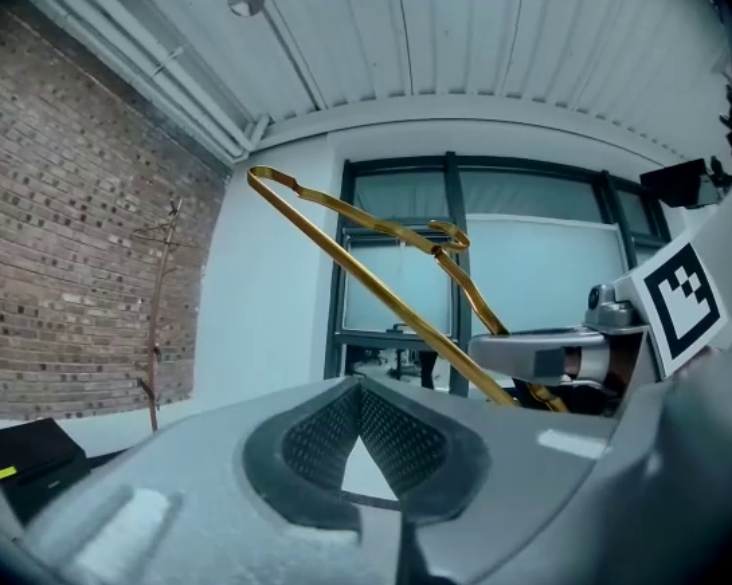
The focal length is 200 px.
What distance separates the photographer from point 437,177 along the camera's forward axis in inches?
60.80

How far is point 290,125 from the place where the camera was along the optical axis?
1328 mm

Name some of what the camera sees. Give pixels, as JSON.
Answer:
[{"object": "coat rack", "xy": [155, 324]}, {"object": "hanger", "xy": [368, 282]}]

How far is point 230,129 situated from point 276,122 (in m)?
0.53

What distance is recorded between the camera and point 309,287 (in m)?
1.18

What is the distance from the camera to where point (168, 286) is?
1.10 m

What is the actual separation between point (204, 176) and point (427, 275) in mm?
1987

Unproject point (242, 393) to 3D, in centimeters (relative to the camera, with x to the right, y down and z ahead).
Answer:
(-82.9, 70.4, 117.2)

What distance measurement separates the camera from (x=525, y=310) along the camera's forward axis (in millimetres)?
1179

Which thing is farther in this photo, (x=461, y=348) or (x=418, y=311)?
(x=418, y=311)

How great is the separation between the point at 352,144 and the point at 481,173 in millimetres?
1085

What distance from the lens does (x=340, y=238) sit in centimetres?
145.9

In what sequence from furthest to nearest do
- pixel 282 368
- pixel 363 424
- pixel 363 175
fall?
pixel 363 175, pixel 282 368, pixel 363 424

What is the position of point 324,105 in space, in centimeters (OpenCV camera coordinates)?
(-31.9, -151.0, 124.2)

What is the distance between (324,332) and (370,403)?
4.198 ft

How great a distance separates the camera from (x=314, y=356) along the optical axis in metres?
1.18

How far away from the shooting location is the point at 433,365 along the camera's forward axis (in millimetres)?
1264

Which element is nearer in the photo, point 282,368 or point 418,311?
point 282,368
